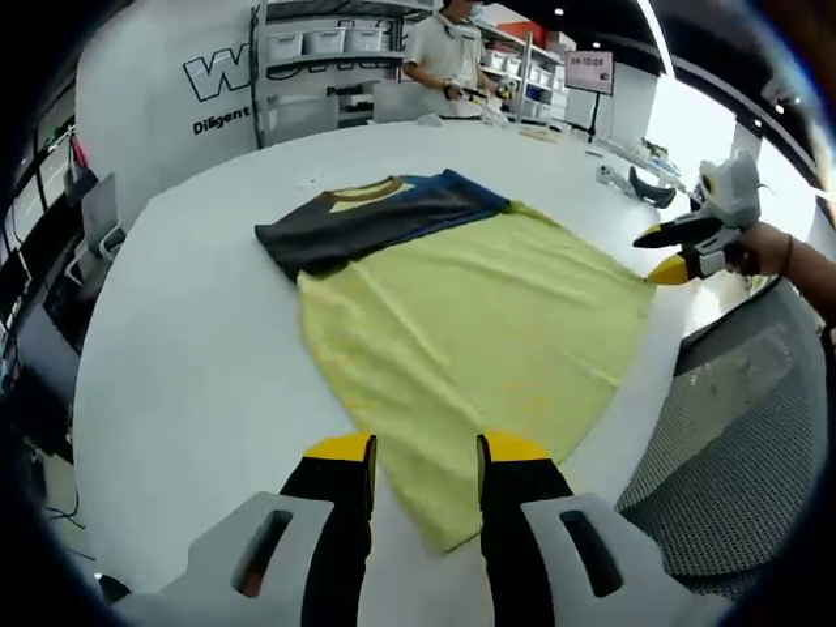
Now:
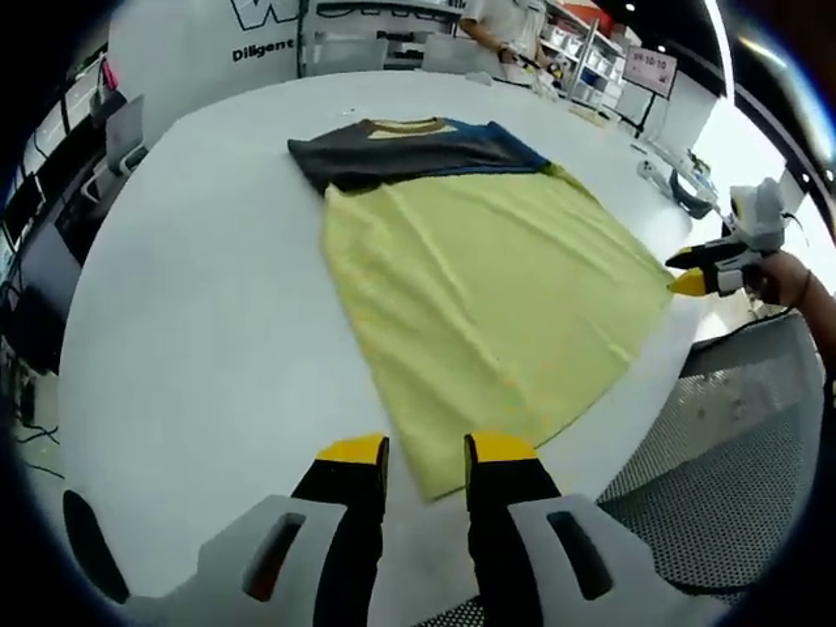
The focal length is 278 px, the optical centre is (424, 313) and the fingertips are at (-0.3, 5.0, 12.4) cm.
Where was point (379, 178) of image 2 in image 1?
[346, 257]
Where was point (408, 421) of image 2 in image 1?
[412, 490]
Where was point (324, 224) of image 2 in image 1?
[301, 312]
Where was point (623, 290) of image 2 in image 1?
[600, 314]
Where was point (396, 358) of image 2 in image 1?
[390, 434]
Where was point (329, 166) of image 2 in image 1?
[297, 251]
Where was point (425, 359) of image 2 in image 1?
[417, 432]
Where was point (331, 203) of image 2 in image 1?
[303, 290]
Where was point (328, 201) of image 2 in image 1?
[301, 289]
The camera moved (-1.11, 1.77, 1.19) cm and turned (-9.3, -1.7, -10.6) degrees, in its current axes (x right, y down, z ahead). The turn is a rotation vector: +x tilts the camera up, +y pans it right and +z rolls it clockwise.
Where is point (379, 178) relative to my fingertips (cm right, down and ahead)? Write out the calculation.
Match in image 1: (346, 257)
Lens distortion: too large to triangulate
Depth by eye ~ 23.7 cm
Right of the camera ~ -4.3 cm
Down from the camera ~ -12.7 cm
From the fingertips = (right, down, depth) - fingertips = (-4.3, -12.7, 23.7) - (-0.3, 5.0, 12.4) = (-4.0, -17.7, 11.3) cm
Between the fingers? no
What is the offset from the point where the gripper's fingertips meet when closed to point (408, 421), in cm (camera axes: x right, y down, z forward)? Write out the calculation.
Match in image 1: (412, 490)
Lens distortion: too large to triangulate
Depth by eye ~ 13.5 cm
Right of the camera ~ -0.9 cm
Down from the camera ~ 5.6 cm
From the fingertips = (right, down, depth) - fingertips = (-0.9, 5.6, 13.5) - (-0.3, 5.0, 12.4) = (-0.6, 0.6, 1.1) cm
Between the fingers? maybe
